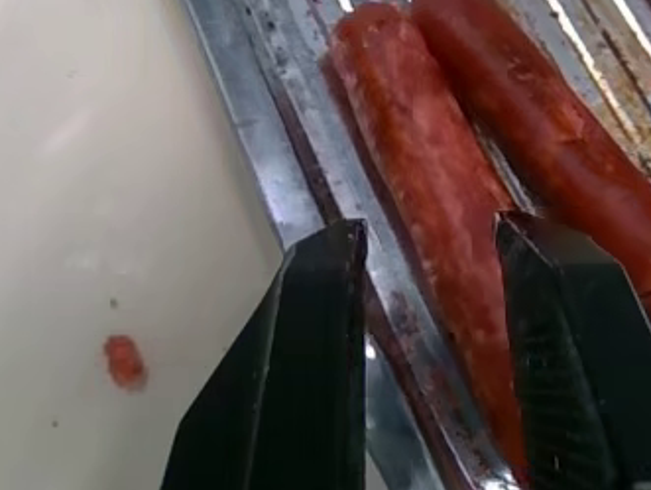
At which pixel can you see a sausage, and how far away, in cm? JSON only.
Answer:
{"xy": [429, 180], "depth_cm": 13.0}

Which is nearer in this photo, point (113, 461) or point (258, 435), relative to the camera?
point (258, 435)

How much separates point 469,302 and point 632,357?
5.9 cm

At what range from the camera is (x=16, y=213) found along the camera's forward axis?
14.4 centimetres

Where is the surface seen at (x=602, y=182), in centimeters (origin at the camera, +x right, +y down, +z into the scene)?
(4.7, -1.1, 12.8)

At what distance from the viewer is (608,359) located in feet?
0.213

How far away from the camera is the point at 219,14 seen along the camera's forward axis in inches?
5.91

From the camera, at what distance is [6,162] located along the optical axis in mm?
146

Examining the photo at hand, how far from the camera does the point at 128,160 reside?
0.145 meters

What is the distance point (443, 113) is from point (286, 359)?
0.076 metres

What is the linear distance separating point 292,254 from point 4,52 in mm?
94

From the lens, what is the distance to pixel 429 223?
0.130 metres

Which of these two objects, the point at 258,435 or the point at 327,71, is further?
the point at 327,71

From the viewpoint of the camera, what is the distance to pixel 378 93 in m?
0.136

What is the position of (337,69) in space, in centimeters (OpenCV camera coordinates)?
(0.2, -3.3, 14.6)

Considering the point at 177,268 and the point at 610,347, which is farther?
the point at 177,268

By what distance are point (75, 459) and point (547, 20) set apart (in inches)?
4.68

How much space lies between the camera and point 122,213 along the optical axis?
143 mm
